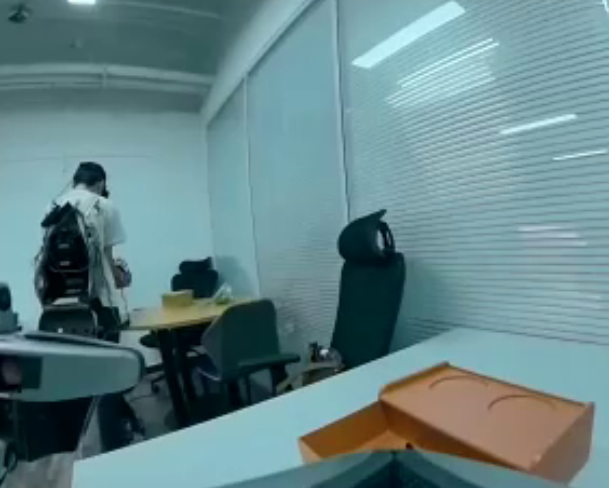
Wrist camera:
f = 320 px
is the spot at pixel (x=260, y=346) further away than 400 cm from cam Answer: nope
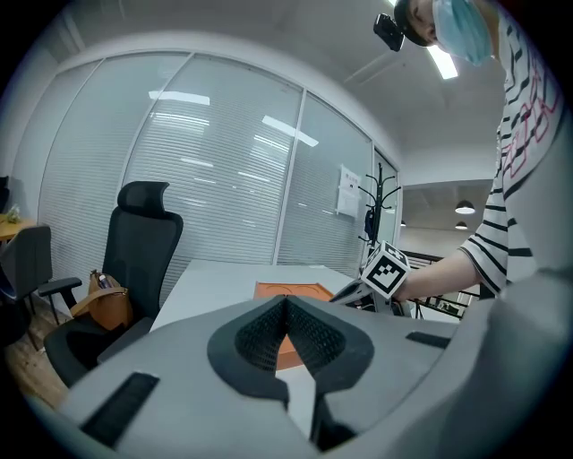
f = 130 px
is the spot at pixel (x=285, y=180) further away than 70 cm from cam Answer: yep
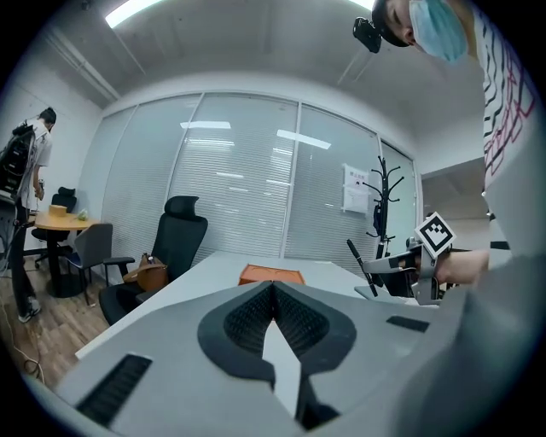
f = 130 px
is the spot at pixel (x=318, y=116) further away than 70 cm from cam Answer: yep
